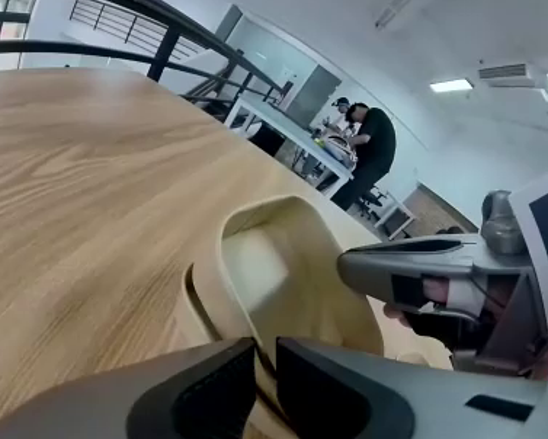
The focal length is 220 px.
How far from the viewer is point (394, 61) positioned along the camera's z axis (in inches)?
143.72

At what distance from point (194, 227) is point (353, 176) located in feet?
6.542

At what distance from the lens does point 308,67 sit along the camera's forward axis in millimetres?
5026

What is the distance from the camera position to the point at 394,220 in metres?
4.664

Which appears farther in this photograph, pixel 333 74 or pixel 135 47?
pixel 333 74

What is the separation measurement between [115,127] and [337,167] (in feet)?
5.646

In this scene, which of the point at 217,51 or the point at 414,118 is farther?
the point at 414,118

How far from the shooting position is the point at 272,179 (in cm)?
52.3

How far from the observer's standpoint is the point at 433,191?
12.730 feet

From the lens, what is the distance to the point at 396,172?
4.749 metres

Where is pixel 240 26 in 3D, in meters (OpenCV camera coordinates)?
(-0.825, -4.960, 4.620)

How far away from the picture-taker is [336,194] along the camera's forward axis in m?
2.113

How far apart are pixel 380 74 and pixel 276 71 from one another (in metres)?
2.585

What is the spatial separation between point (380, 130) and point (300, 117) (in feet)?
14.602

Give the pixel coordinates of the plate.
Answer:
(287,281)

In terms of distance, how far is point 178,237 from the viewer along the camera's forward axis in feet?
0.734

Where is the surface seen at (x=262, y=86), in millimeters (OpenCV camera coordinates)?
(-273, -3274, 4972)

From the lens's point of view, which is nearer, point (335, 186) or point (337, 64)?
point (335, 186)
